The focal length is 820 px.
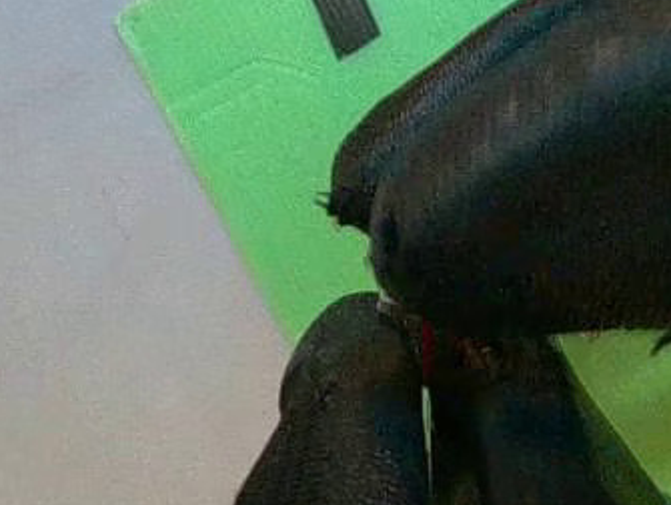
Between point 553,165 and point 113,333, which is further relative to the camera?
point 113,333

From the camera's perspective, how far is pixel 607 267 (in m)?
0.063

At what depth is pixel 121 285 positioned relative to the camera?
319 mm

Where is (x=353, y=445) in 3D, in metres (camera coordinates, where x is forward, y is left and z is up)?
(0.066, -0.001, -0.016)

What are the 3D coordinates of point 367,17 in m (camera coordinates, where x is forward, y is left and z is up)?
(0.296, -0.012, 0.084)

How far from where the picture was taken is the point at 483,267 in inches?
2.49

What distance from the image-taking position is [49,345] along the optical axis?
0.326 m

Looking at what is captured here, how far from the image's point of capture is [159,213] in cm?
31.4

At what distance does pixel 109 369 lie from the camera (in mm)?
324

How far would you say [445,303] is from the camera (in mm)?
66

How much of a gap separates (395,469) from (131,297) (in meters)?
0.268

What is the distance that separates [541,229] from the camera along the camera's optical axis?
62mm

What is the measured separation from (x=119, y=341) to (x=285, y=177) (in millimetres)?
93

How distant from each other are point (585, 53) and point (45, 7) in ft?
0.957

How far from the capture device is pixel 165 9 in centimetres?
30.6

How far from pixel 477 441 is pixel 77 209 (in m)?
0.276

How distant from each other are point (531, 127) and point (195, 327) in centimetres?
26.7

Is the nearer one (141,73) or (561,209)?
(561,209)

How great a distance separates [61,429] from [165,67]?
0.149m

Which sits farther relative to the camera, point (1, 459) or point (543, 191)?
point (1, 459)

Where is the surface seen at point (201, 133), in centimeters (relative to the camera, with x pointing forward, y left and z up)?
(30.8, 5.0, 4.4)
